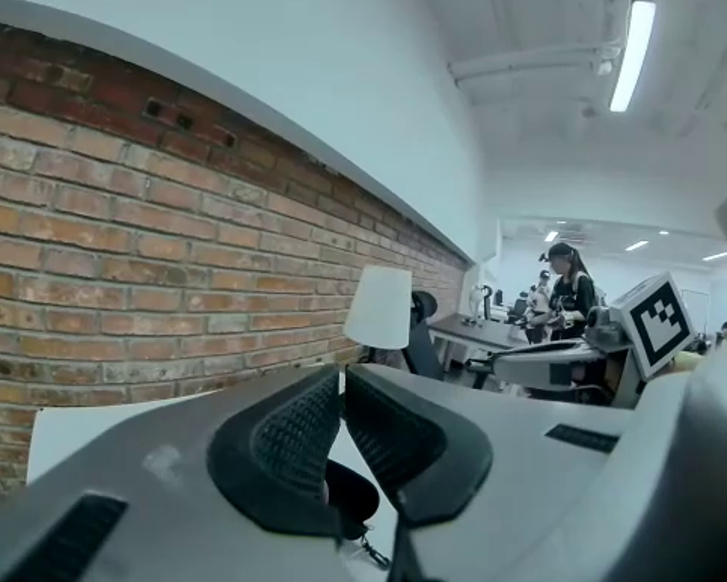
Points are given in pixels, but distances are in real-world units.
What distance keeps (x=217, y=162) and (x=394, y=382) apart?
581 mm

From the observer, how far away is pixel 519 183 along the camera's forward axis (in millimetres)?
2478

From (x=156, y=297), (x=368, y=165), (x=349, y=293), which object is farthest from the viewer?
(x=349, y=293)

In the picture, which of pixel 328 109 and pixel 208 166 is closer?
pixel 208 166

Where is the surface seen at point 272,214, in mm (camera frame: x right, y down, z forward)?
(-252, -208, 575)

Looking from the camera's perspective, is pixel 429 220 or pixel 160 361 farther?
pixel 429 220

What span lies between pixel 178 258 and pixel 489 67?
224.9 cm

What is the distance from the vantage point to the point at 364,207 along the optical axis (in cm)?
90.9

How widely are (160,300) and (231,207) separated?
0.276 metres

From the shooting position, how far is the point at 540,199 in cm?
235.6

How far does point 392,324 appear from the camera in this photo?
50.5cm

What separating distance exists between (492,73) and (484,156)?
1527 mm

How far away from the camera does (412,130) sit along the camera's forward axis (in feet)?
2.845

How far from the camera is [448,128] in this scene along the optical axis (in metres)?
1.281

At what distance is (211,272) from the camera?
0.476m

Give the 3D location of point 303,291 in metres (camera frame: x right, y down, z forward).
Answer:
(-0.195, 0.005, 0.736)

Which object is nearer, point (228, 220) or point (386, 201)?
point (228, 220)

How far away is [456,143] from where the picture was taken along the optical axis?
4.768 feet

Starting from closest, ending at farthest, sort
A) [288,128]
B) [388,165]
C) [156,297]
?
[156,297], [288,128], [388,165]

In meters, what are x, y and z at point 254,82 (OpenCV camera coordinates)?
(-0.212, -0.413, 0.308)

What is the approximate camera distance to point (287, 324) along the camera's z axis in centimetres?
70.8

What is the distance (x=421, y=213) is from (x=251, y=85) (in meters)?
0.916

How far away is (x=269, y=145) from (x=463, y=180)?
171.2cm
